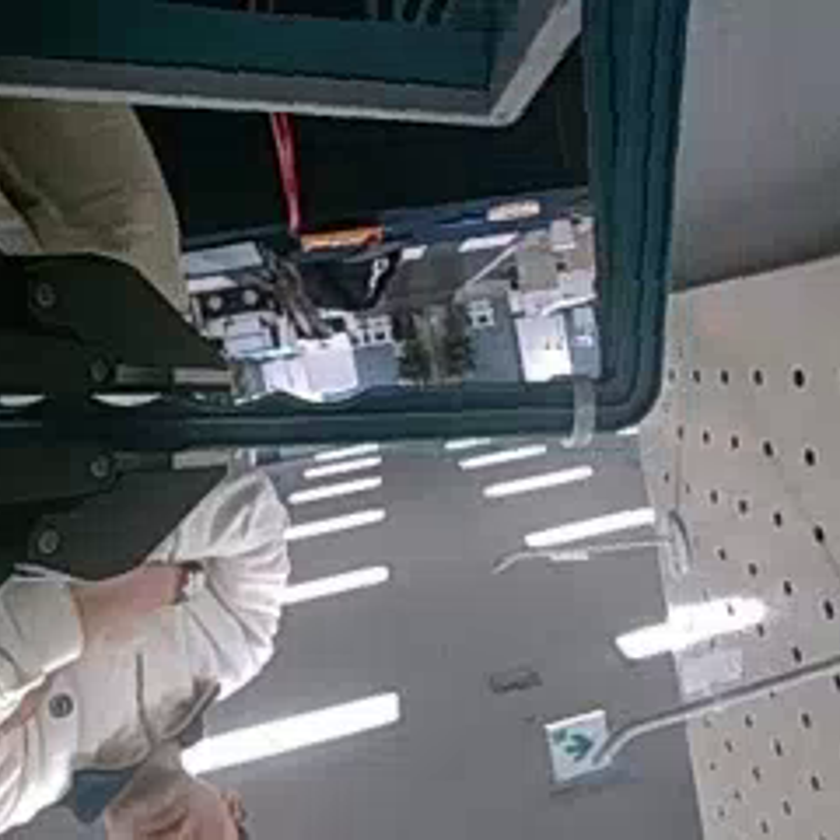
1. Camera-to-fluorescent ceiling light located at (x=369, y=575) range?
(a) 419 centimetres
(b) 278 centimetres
a
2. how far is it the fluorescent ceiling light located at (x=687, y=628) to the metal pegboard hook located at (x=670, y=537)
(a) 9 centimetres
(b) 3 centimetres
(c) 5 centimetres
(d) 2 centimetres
c
